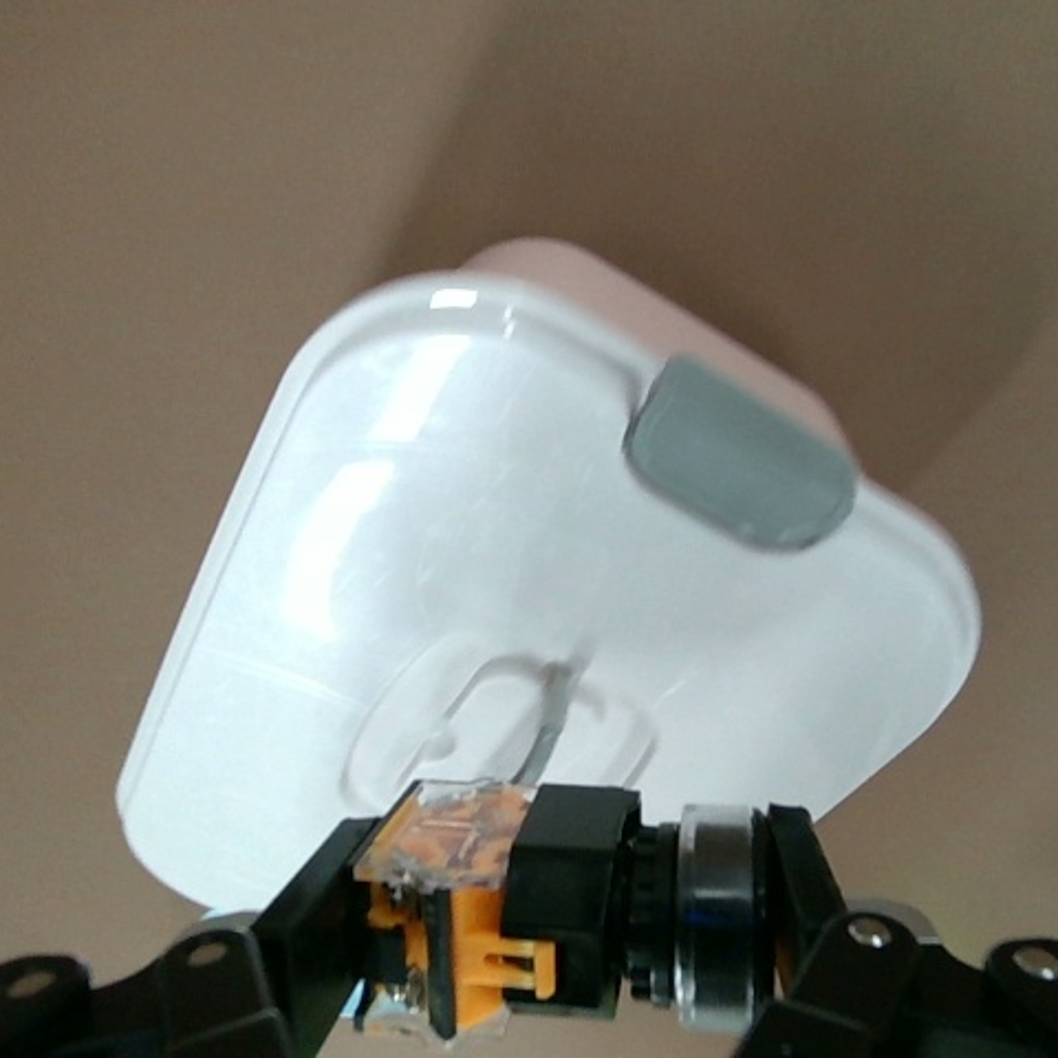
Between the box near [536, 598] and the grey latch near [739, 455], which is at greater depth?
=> box
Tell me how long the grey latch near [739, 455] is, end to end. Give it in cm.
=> 6.5
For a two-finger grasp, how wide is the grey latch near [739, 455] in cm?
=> 3.8
